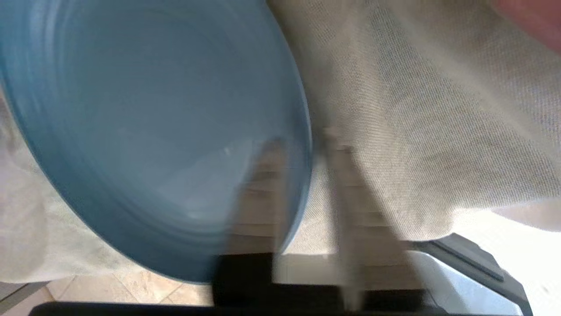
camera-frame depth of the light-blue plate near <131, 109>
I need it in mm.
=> 173
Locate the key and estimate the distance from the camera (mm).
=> Can't see any key.
